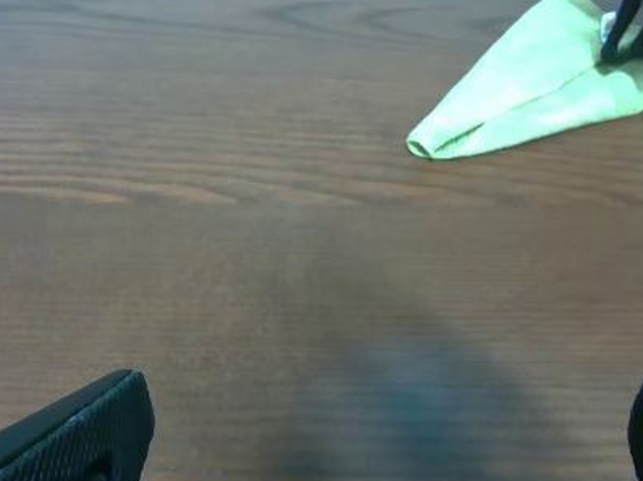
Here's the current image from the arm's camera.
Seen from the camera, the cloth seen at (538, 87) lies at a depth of sixteen inches.
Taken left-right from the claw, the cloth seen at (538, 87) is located five inches right.
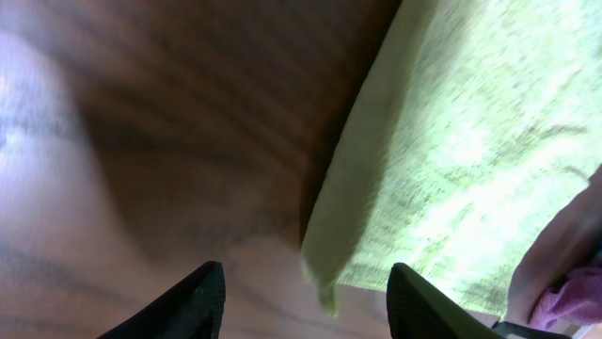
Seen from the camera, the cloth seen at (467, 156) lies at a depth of six inches.
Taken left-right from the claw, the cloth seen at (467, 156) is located four inches right.
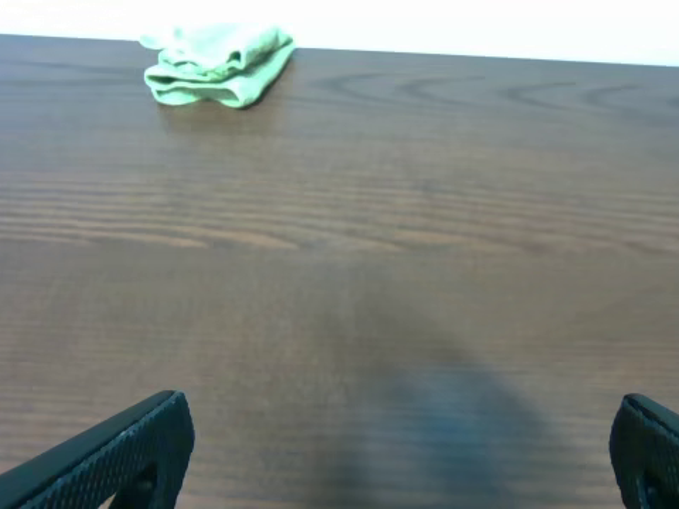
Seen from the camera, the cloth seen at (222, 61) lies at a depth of seventeen inches.
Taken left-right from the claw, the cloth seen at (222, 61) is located seven inches left.
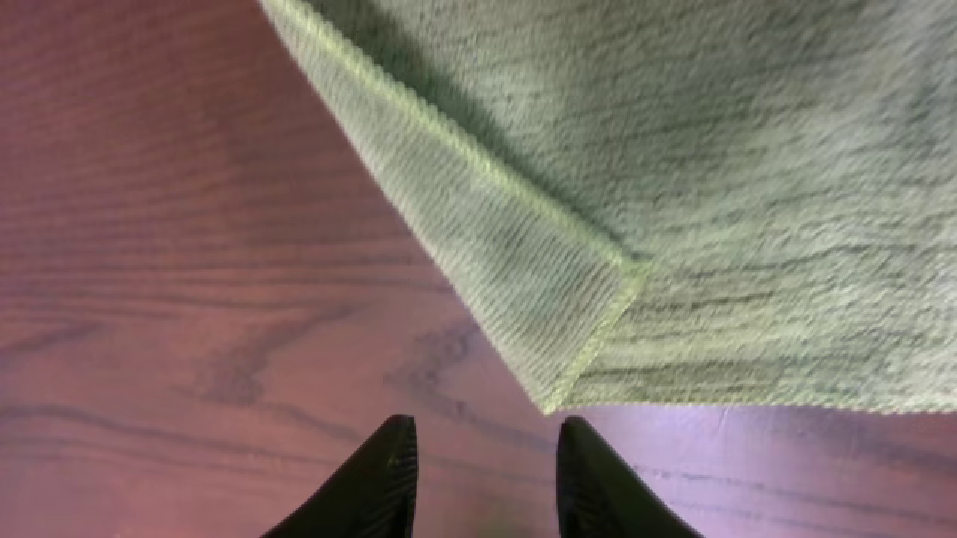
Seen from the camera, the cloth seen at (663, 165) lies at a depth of four inches.
